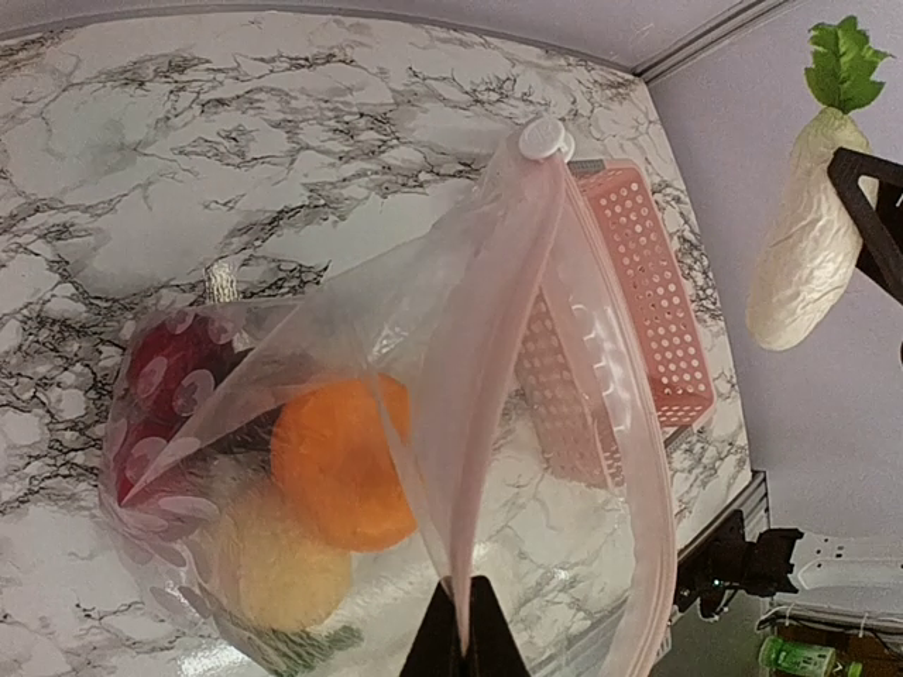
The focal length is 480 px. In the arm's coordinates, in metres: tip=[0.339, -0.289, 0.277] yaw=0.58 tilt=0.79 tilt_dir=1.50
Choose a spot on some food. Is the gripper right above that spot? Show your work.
Food: at (333, 468)
Going straight down, the gripper lands at: (324, 513)
Error right in the image ≈ 0.002 m
Error up in the image ≈ 0.020 m
Image right, in the arm's axes = (cos(yaw), sin(yaw)) = (cos(0.58), sin(0.58)) = (0.836, 0.548)
Image up, in the arm's axes = (-sin(yaw), cos(yaw)) = (-0.548, 0.836)
Move = error right * image right + error up * image up = 0.002 * (0.836, 0.548) + 0.020 * (-0.548, 0.836) = (-0.009, 0.018) m
Goal = tip + move = (0.339, -0.289) + (-0.009, 0.018) = (0.330, -0.271) m
Length of the move = sqrt((-0.009)^2 + 0.018^2) = 0.02012 m
Lined up (within 0.02 m)? 0.02012 >= 0.02, so no
